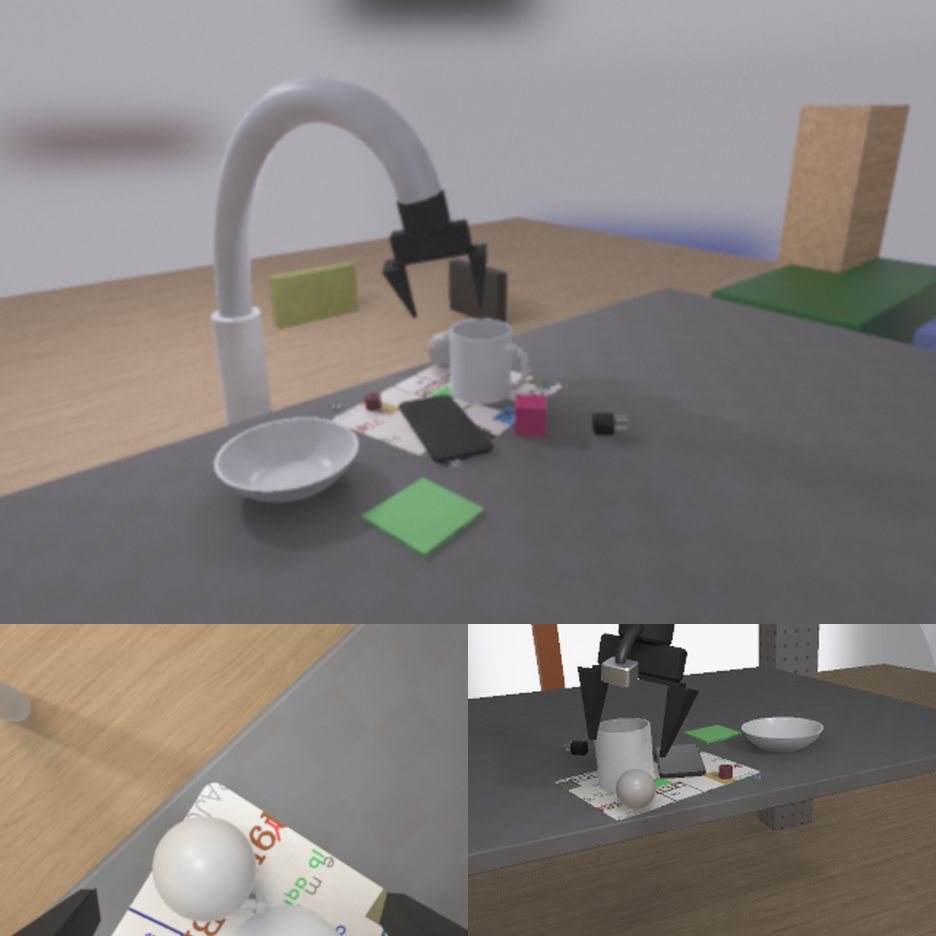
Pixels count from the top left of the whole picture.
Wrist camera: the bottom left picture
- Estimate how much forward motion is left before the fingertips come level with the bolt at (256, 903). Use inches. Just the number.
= 2.9
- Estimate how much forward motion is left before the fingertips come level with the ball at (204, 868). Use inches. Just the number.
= 1.3
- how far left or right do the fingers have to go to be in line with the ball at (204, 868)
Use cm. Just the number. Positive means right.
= -1.4
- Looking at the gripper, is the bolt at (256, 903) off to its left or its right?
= right
